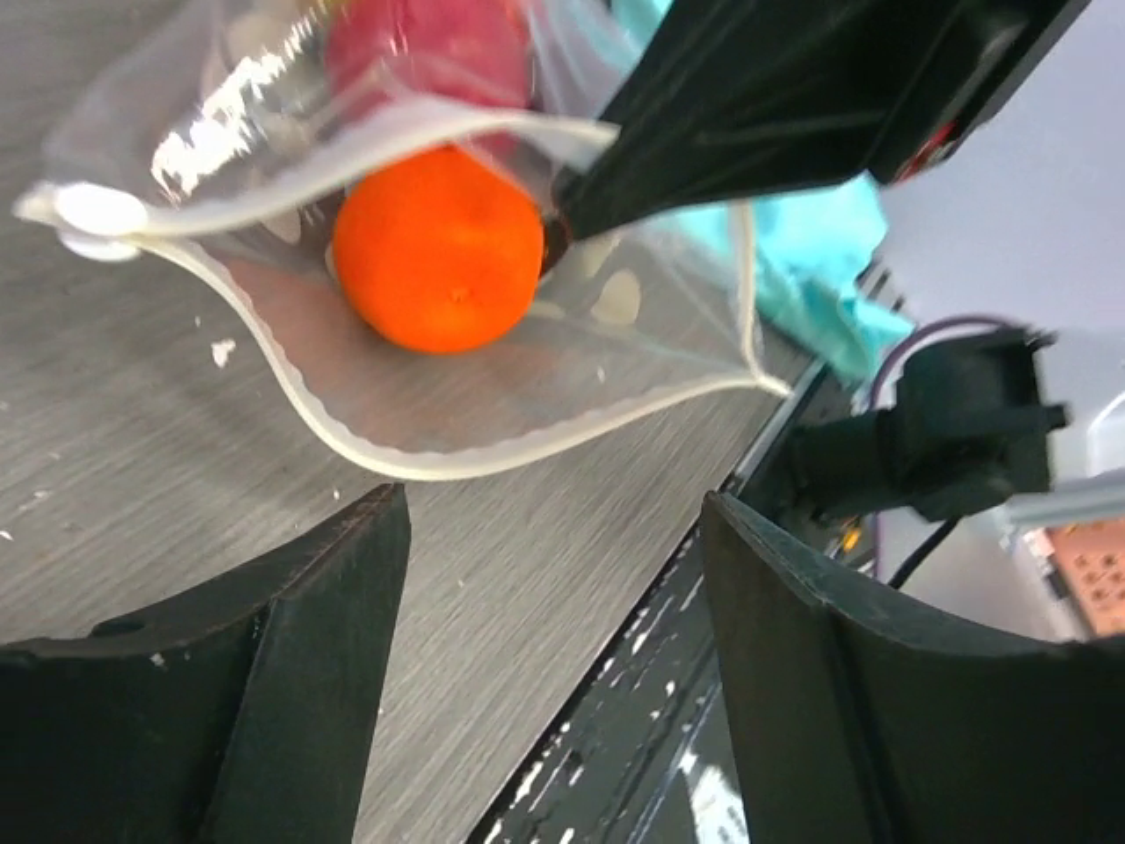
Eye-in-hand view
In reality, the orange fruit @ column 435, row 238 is 72 mm wide.
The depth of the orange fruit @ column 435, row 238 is 226 mm.
